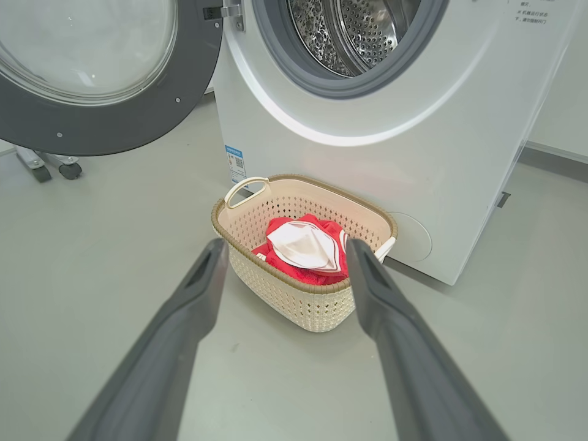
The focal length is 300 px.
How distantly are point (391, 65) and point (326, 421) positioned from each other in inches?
19.27

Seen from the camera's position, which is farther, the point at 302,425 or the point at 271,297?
the point at 271,297

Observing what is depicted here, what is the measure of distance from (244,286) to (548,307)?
544mm

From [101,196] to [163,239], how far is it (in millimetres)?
292

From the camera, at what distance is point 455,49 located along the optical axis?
383mm

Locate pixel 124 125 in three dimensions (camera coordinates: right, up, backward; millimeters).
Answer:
(-278, 156, -489)

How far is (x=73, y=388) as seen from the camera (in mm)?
403

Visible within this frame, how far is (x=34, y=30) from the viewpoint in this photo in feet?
1.22

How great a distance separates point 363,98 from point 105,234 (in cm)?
62.2

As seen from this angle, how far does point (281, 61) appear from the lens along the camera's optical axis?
0.54 metres

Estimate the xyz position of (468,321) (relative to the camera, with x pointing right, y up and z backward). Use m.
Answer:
(0.295, -0.171, -0.512)

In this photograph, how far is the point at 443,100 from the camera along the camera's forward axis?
15.89 inches

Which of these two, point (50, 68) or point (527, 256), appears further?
point (527, 256)

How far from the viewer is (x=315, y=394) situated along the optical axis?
0.41 m

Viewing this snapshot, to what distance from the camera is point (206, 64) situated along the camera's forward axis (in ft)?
1.76

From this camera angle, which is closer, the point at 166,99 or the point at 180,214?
the point at 166,99

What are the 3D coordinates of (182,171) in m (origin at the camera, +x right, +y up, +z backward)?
(-0.339, 0.152, -0.918)

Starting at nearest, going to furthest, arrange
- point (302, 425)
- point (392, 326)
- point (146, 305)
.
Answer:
point (392, 326)
point (302, 425)
point (146, 305)

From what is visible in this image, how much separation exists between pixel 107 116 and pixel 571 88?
1016 mm

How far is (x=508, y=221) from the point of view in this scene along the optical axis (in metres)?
0.72

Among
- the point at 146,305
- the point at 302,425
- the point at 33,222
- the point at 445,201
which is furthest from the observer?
the point at 33,222

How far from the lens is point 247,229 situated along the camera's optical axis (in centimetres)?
58.5

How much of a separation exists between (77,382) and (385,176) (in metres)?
0.57
